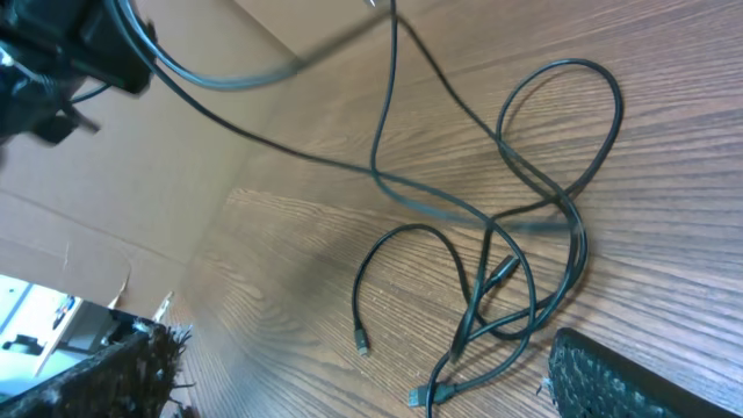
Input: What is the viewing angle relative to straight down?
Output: 56 degrees
